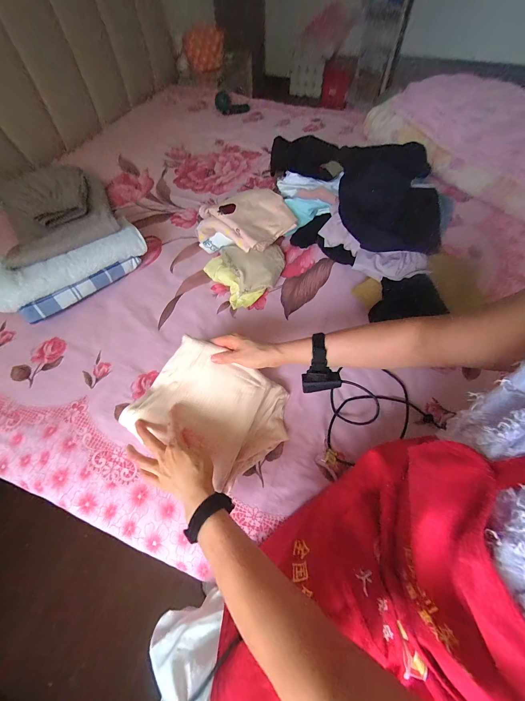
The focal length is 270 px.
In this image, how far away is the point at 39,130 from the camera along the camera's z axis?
100.5 cm

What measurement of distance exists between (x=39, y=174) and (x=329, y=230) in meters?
0.898

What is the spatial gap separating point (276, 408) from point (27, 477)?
49.8 cm

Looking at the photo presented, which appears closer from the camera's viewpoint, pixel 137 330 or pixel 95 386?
pixel 95 386

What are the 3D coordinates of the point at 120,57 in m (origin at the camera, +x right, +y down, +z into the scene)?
(-0.584, -1.204, 1.127)

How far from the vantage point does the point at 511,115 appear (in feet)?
2.839

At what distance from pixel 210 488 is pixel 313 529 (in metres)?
0.166

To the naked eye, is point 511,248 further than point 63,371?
Yes

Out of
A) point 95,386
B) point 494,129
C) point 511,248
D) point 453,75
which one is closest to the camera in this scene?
point 95,386

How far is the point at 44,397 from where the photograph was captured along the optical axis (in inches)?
23.27

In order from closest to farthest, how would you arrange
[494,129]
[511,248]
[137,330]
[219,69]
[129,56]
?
[137,330] < [511,248] < [494,129] < [129,56] < [219,69]

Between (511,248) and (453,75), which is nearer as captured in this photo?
(511,248)

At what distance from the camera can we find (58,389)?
1.981ft

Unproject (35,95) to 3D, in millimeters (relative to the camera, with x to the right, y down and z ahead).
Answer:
(-777, -873, 939)

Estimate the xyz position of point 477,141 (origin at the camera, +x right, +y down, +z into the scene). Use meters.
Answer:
(0.671, -0.651, 0.852)

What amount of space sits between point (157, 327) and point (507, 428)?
0.679 meters

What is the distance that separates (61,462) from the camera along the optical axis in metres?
0.528

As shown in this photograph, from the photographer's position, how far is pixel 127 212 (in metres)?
0.905

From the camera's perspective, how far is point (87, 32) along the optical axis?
1051mm

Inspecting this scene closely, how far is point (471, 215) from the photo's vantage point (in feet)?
2.666

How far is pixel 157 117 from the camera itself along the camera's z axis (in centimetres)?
121.9

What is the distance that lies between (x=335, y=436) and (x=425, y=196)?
70.0 cm

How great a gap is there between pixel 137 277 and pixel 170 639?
768mm
